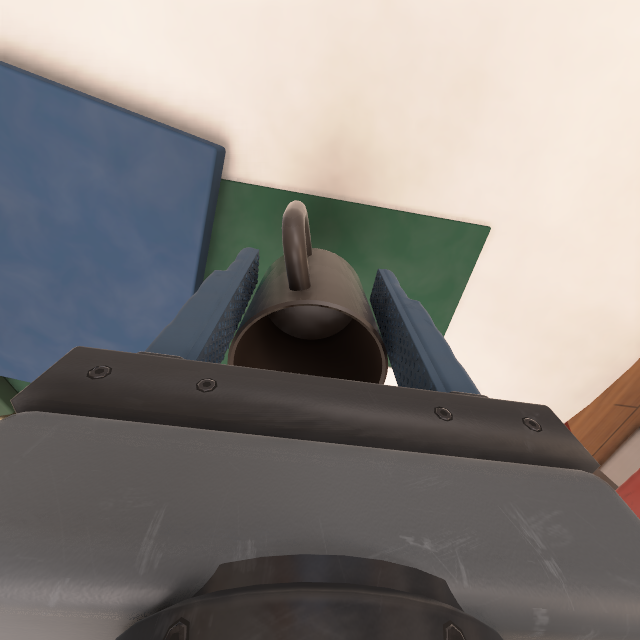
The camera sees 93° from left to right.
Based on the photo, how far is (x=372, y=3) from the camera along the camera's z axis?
0.24 metres

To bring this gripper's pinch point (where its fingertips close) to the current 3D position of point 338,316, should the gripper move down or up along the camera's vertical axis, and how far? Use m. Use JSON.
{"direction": "down", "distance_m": 0.027}

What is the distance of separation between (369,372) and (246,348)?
2.98 inches

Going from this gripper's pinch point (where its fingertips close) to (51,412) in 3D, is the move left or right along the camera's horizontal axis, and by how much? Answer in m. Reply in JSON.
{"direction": "left", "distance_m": 0.052}

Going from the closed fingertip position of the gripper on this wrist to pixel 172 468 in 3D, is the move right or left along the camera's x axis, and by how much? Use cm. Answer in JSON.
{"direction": "left", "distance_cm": 2.3}

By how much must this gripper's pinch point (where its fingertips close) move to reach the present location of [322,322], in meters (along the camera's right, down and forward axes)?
(0.004, 0.032, 0.038)

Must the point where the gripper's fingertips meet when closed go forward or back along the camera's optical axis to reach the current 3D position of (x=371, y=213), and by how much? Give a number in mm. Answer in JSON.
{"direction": "forward", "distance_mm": 112}

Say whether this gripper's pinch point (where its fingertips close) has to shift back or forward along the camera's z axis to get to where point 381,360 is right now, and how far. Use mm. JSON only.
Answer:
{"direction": "back", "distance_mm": 47}

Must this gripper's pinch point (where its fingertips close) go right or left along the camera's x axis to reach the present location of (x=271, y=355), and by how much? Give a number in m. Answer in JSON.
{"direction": "left", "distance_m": 0.032}

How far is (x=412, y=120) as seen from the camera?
0.926ft

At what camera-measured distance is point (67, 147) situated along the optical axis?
0.26 metres

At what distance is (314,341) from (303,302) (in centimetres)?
11.5

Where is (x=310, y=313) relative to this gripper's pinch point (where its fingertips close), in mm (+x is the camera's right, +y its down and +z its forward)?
(-5, 25, 34)

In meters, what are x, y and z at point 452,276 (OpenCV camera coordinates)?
(0.155, -0.051, 0.353)

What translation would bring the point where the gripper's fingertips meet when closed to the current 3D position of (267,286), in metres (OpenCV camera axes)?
(-0.028, 0.011, -0.034)

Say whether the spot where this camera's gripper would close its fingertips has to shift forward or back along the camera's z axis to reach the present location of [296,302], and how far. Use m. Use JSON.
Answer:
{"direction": "back", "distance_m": 0.067}

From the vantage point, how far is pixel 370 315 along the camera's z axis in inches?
6.30

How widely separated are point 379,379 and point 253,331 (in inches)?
3.50

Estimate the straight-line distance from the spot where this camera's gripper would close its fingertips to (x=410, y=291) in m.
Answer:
0.19

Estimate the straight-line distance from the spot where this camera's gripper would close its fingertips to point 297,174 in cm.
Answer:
15.3
